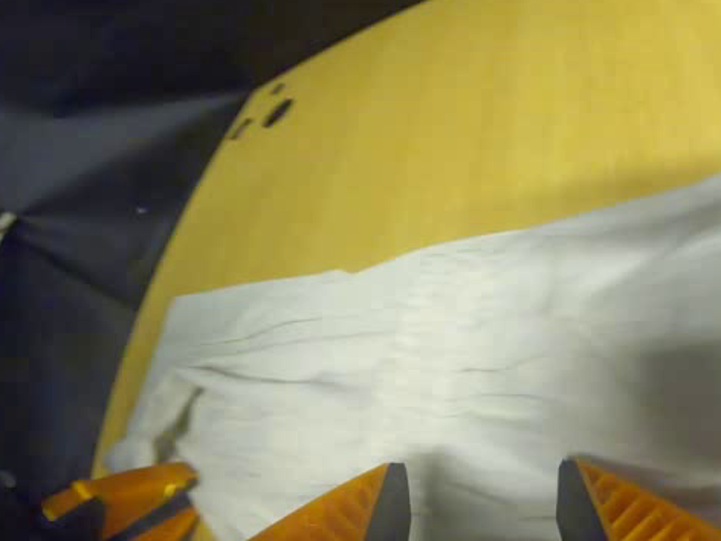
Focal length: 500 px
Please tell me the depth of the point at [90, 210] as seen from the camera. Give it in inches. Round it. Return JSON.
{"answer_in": 29}
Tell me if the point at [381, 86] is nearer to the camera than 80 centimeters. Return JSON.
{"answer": true}
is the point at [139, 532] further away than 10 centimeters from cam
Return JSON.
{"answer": true}
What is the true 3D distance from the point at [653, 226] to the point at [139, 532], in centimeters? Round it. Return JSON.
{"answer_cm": 35}
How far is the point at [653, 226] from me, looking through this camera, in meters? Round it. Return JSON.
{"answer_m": 0.17}
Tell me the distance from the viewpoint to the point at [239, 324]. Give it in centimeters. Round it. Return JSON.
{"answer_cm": 35}
